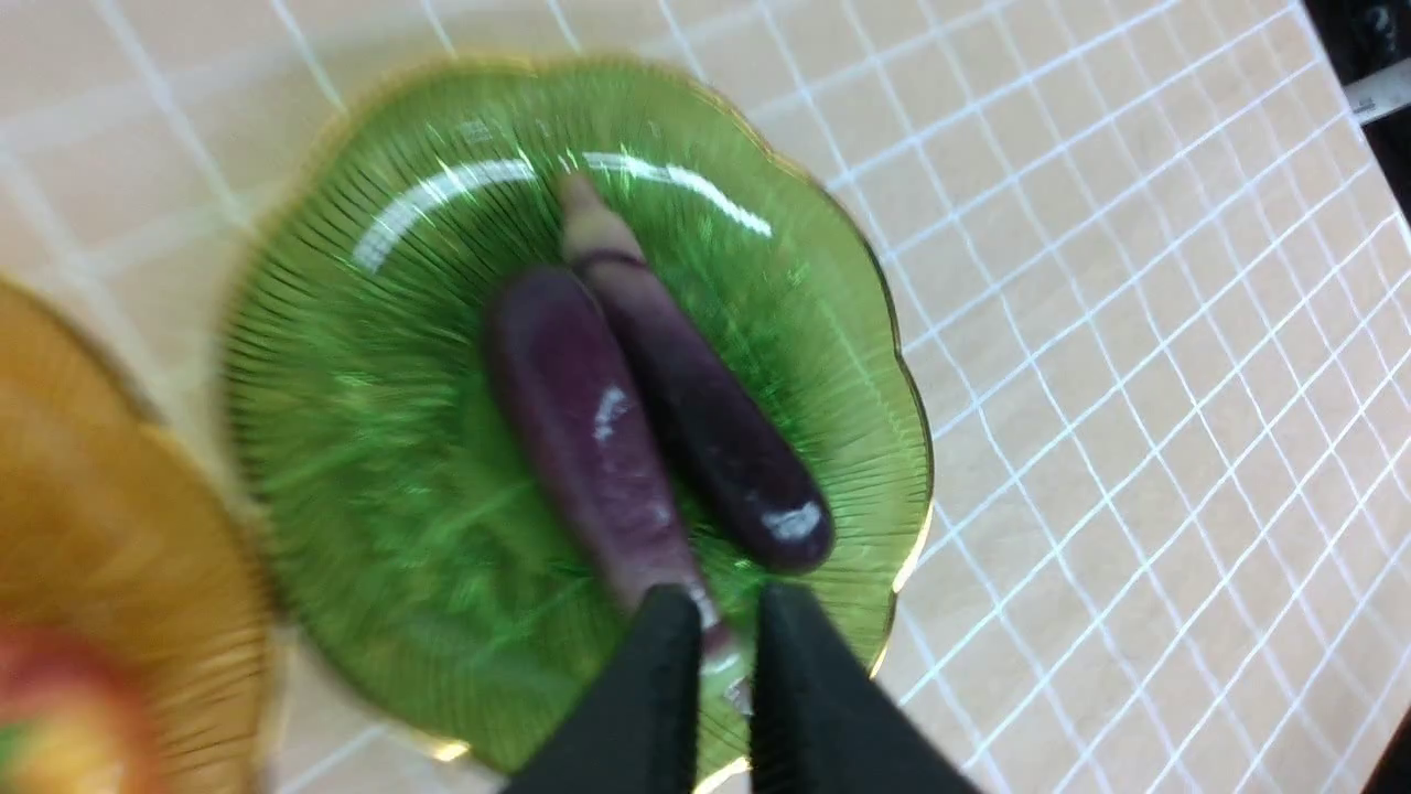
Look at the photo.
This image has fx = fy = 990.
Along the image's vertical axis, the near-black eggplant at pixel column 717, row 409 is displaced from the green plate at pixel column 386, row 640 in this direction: up.
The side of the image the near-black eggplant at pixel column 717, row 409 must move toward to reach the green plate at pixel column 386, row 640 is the left.
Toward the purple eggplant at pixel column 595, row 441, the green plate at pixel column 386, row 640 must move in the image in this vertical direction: up.
